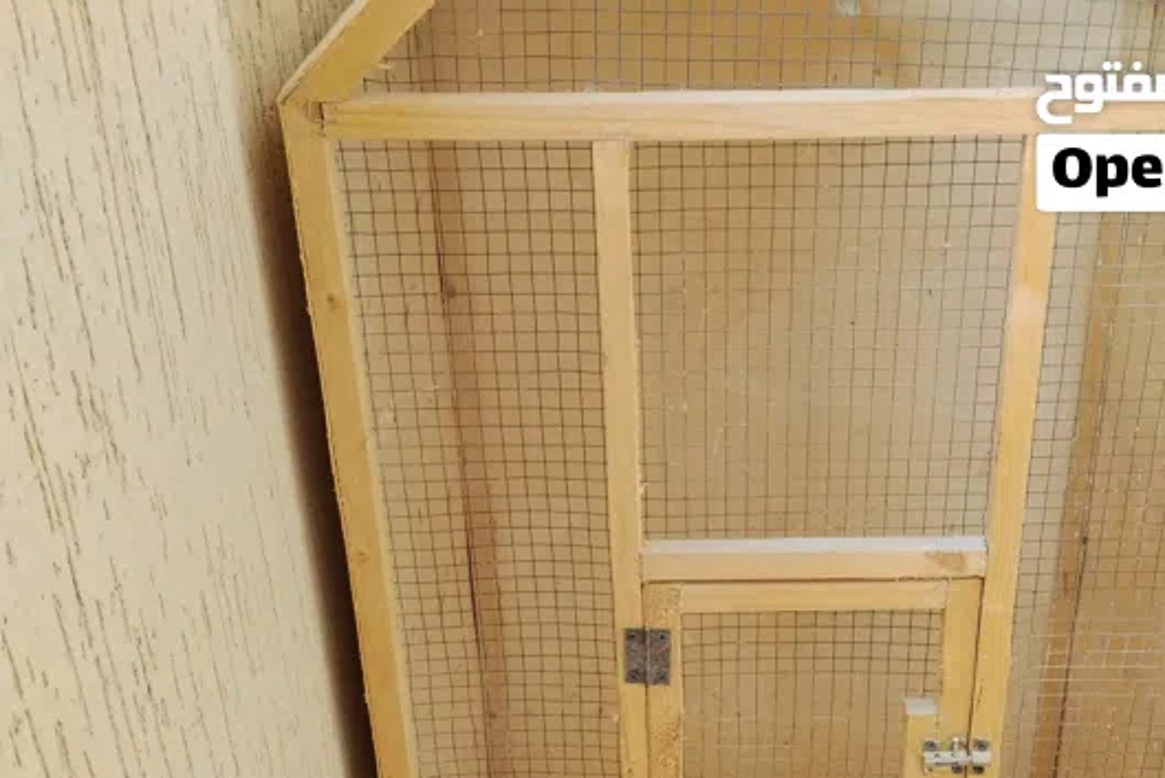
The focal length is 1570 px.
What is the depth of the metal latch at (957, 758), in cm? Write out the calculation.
Edges: (920, 755), (993, 756)
Real span ~ 4.9 cm
Span in pixels = sqrt((993 - 920)**2 + (756 - 755)**2) = 73 px
Distance = focal length * real span / span in pixels = 1570 * 4.9 / 73 = 105.4 cm
